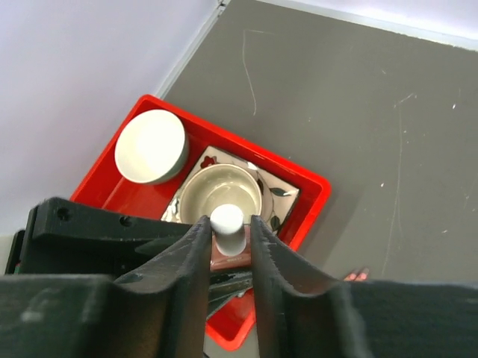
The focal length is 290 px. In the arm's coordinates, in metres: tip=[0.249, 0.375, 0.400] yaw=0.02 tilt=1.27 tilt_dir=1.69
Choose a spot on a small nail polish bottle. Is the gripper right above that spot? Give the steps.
Small nail polish bottle: pixel (231, 236)
Going straight down, the gripper lands at: (231, 221)
Gap right in the picture ≈ 0.002 m
Gap up in the picture ≈ -0.009 m
Picture right, in the arm's axes = (cos(yaw), sin(yaw)) = (cos(0.02), sin(0.02)) = (1.000, 0.020)
Picture up, in the arm's axes = (-sin(yaw), cos(yaw)) = (-0.020, 1.000)
Move = gap right × picture right + gap up × picture up = 0.002 × (1.000, 0.020) + (-0.009) × (-0.020, 1.000) = (0.002, -0.009) m
New position = tip + move = (0.249, 0.375) + (0.002, -0.009) = (0.251, 0.366) m
Length of the move = √(0.002² + (-0.009)²) = 0.009 m
Lined up (within 0.02 m)? 0.009 < 0.02, so yes
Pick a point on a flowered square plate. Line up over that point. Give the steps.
Flowered square plate: pixel (279, 194)
Going straight down, the gripper lands at: (231, 221)
Gap right in the picture ≈ -0.023 m (as if seen from straight overhead; perspective puts the point's pixel right of the landing spot)
Gap up in the picture ≈ 0.134 m
Picture right, in the arm's axes = (cos(yaw), sin(yaw)) = (cos(0.02), sin(0.02)) = (1.000, 0.020)
Picture up, in the arm's axes = (-sin(yaw), cos(yaw)) = (-0.020, 1.000)
Move = gap right × picture right + gap up × picture up = -0.023 × (1.000, 0.020) + 0.134 × (-0.020, 1.000) = (-0.026, 0.134) m
New position = tip + move = (0.249, 0.375) + (-0.026, 0.134) = (0.223, 0.509) m
Length of the move = √((-0.026)² + 0.134²) = 0.136 m
Already lined up (within 0.02 m)? 0.136 ≥ 0.02, so no
